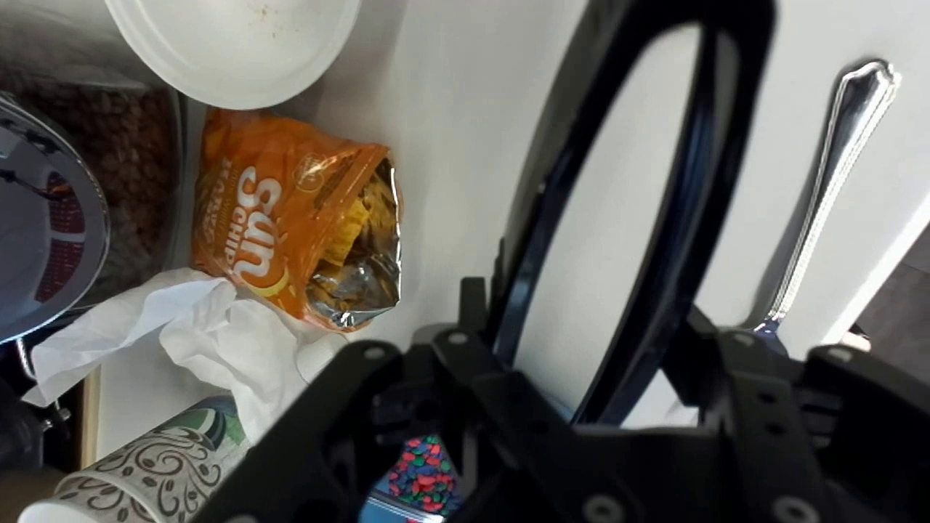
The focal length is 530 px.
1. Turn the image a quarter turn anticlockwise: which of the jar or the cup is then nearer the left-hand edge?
The jar.
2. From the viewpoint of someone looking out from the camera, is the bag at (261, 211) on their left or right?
Left.
